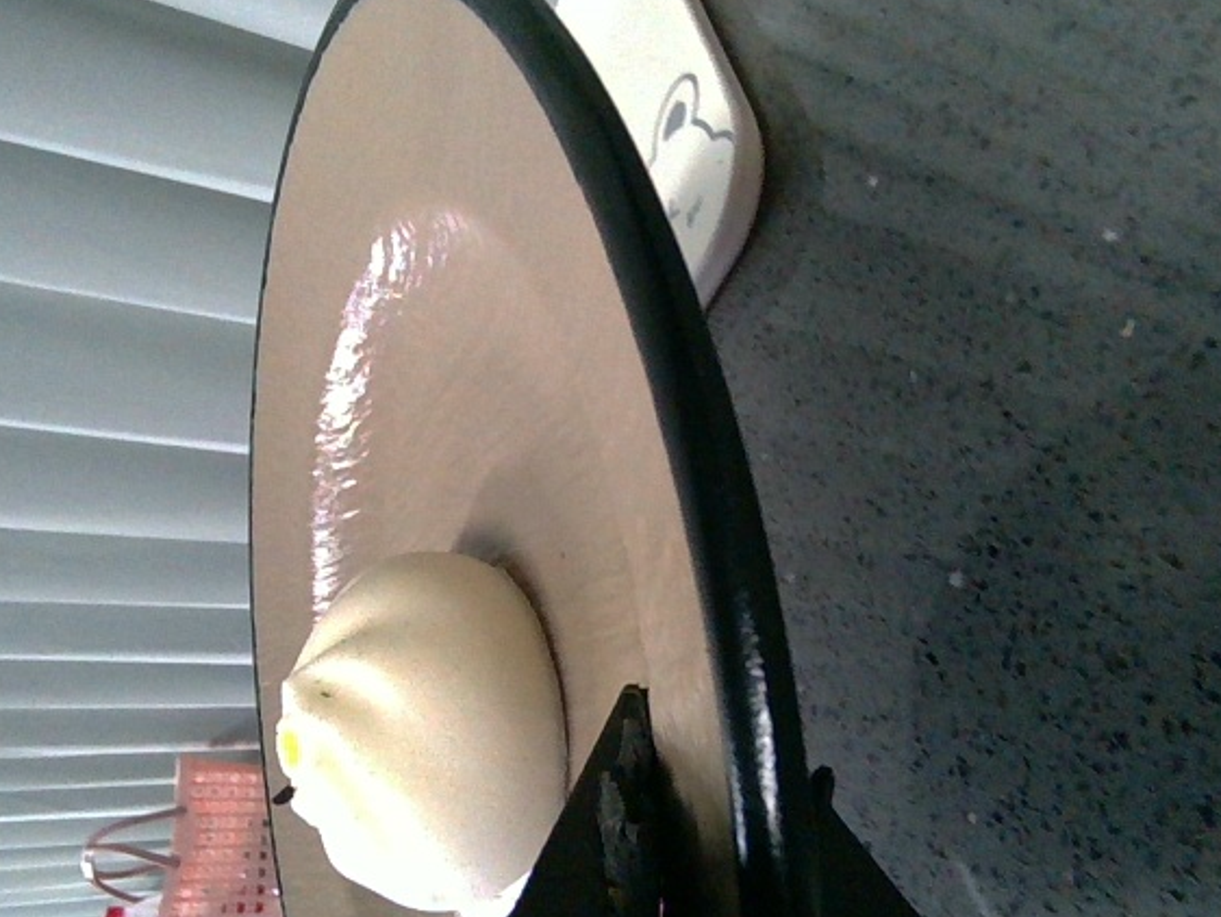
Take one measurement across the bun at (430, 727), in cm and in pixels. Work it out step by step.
Physical size ≈ 5.6 cm
Opposite edges: (354, 880), (507, 575)
Size in pixels = √((507 - 354)² + (880 - 575)²) = 341 px
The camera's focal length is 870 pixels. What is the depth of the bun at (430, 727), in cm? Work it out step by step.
Depth = focal length · physical size / size in pixels = 870 · 5.6 / 341 = 14.3 cm
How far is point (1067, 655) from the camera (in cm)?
15.2
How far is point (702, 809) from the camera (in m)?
0.070
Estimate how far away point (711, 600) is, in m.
0.064
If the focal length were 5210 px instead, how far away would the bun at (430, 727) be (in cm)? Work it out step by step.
Depth = focal length · physical size / size in pixels = 5210 · 5.6 / 341 = 85.6 cm
